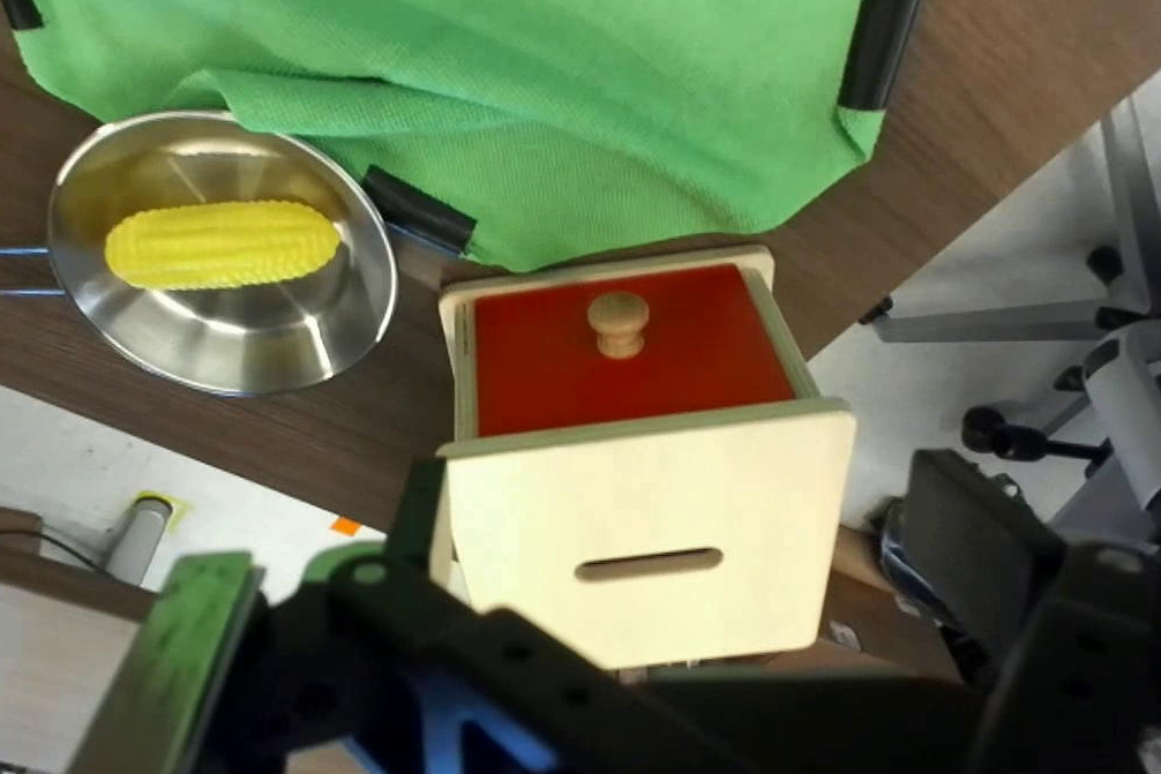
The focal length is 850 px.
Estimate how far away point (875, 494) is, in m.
1.624
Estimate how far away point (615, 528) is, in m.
0.344
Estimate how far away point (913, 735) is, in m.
0.088
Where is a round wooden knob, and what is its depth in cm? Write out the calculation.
Position in the image: (620, 325)
Opposite edges: (618, 292), (618, 358)
Apparent size = 358 - 292 = 66 px
Physical size: about 2.6 cm
Distance from the camera = focal length * physical size / apparent size = 850 * 2.6 / 66 = 33.5 cm
